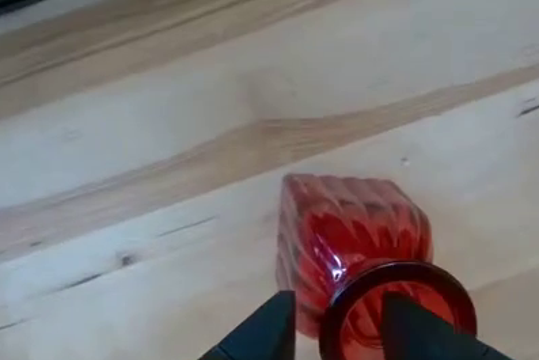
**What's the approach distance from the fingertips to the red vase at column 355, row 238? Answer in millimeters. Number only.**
18

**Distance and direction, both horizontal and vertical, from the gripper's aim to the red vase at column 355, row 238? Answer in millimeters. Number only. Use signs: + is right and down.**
+4, -13

